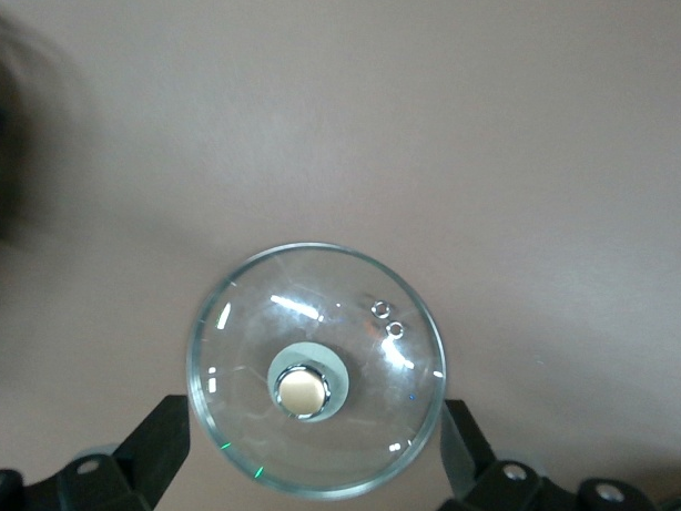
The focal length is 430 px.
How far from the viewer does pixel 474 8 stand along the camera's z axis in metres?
0.372

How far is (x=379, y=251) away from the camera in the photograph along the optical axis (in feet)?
1.285

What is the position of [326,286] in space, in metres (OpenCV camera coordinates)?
(-0.013, 0.029, 0.398)

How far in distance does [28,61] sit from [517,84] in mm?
459

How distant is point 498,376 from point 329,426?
16.3cm

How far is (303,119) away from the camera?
0.392 meters

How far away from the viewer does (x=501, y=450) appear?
1.280ft

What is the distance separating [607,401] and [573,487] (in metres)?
0.085

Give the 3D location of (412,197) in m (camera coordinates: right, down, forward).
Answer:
(0.064, -0.052, 0.386)

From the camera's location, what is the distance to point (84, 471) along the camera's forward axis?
101mm

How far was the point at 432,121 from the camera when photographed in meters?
0.381

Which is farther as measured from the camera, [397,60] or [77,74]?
[77,74]

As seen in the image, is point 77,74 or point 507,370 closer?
point 507,370

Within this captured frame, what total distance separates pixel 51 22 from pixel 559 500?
0.532m

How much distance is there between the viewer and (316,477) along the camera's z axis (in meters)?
0.408

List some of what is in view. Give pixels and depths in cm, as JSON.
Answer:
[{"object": "lid", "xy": [362, 320], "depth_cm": 39.6}]

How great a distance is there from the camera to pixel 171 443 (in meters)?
0.136
